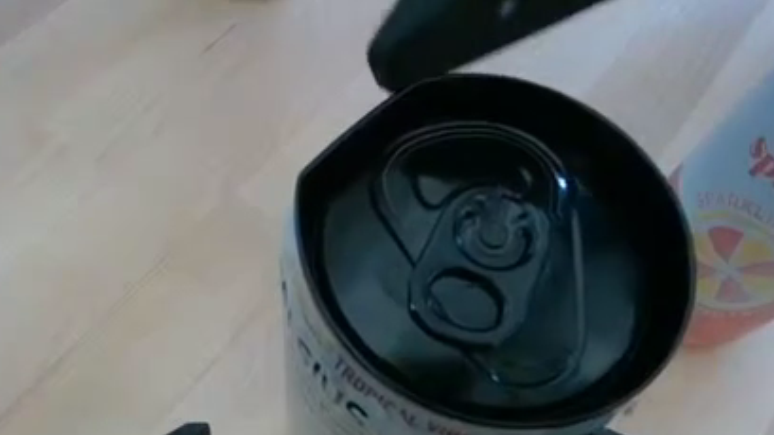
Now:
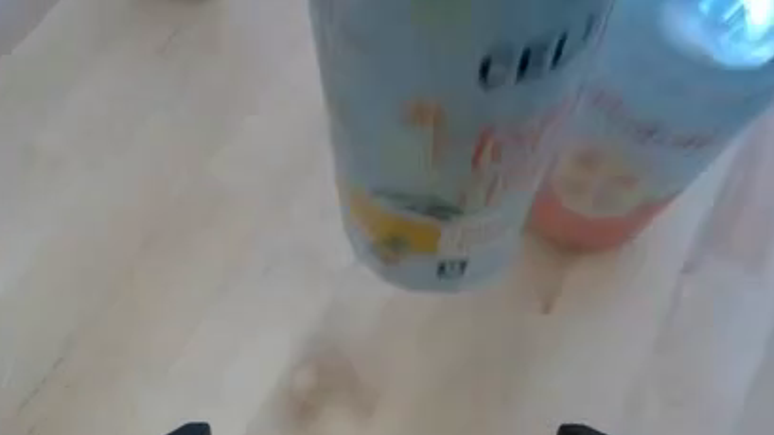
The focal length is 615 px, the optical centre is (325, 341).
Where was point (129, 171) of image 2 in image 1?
[151, 176]
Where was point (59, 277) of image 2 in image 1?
[46, 288]
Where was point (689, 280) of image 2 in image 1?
out of view
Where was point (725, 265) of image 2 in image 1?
out of view
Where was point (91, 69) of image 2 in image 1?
[124, 56]
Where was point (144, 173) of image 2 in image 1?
[168, 181]
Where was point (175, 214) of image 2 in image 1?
[197, 234]
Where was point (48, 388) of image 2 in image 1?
[8, 425]
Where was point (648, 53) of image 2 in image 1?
out of view
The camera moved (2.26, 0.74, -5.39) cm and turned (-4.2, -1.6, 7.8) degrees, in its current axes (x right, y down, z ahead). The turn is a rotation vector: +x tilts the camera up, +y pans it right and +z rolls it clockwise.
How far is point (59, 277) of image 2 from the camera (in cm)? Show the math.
Match in image 1: (46, 288)
Lens distortion: small
Corrected for the turn = (46, 288) rotated by (4.2, 1.6, -7.8) degrees = (57, 280)
Disparity in y = 280 - 277 = 3 px, too small to triangulate
Estimated depth ≈ 30.1 cm
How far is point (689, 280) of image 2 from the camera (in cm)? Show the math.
Match in image 1: out of view, so can't triangulate
Estimated depth ≈ 29.7 cm
